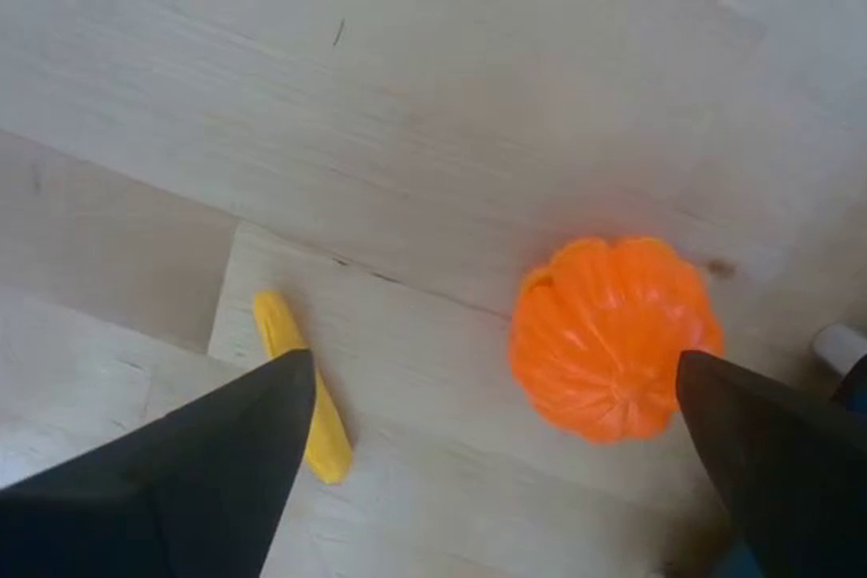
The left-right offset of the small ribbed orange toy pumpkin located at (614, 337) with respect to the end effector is 2.4 centimeters right.
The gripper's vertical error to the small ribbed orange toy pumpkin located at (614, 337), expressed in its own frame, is 0.4 centimeters up.
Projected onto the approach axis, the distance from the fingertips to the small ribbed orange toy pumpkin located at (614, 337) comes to 1.1 centimeters.
